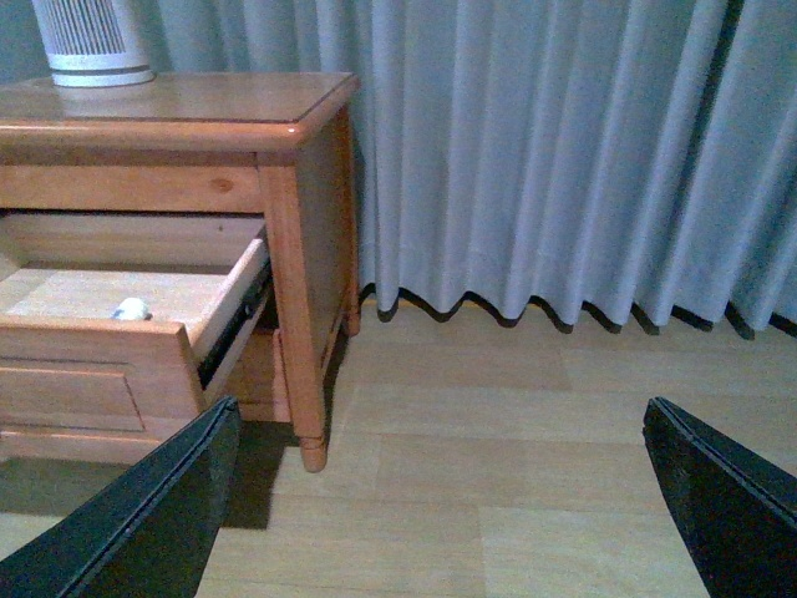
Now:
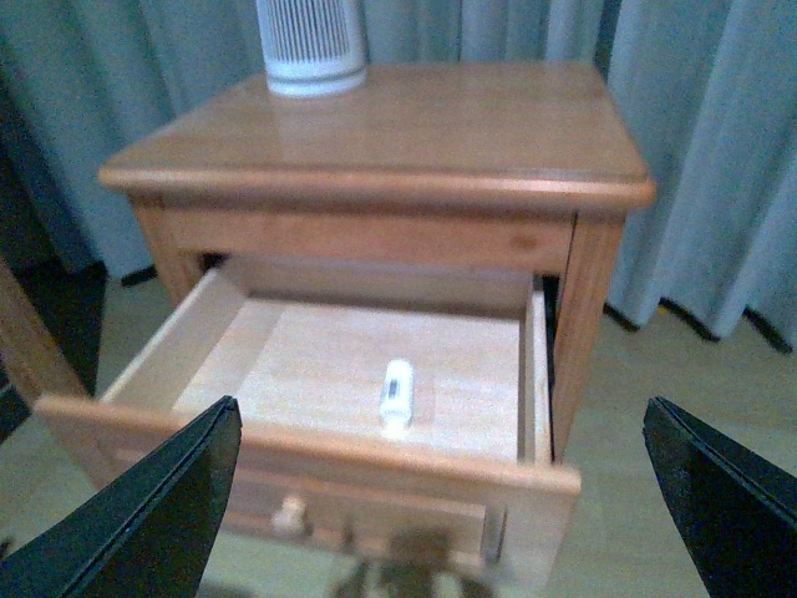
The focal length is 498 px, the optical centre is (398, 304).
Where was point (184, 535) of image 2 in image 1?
on the gripper
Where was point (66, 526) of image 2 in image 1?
on the gripper
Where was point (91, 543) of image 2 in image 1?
on the gripper
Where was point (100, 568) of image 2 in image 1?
on the gripper
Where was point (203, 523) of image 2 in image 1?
on the gripper
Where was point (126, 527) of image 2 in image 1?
on the gripper
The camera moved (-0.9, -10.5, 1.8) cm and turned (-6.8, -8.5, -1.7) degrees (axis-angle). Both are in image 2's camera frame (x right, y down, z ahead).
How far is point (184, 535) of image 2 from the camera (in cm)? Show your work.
In image 1: it moves with the camera, so can't triangulate
Depth ~ 8.0 cm
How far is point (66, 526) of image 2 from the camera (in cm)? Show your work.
In image 1: it moves with the camera, so can't triangulate
Depth ~ 6.6 cm
